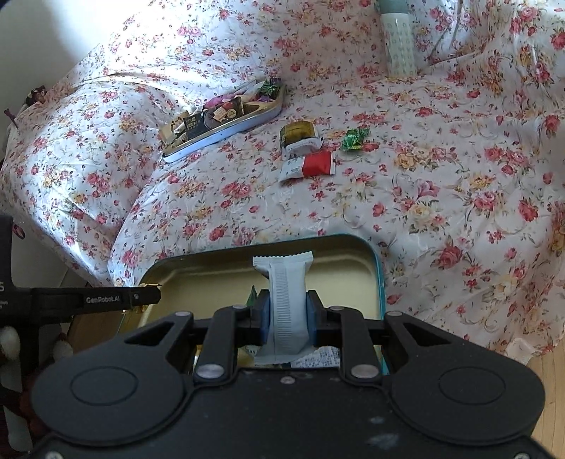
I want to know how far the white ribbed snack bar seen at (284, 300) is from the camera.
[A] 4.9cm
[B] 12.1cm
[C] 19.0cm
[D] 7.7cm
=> [B] 12.1cm
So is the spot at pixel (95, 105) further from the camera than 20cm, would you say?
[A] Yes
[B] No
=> [A] Yes
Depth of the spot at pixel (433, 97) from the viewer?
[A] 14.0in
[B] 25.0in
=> [A] 14.0in
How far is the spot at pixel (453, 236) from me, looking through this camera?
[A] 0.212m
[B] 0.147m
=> [A] 0.212m
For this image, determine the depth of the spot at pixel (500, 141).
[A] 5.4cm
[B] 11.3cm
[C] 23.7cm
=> [C] 23.7cm
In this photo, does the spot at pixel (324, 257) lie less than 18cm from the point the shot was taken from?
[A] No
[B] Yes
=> [A] No
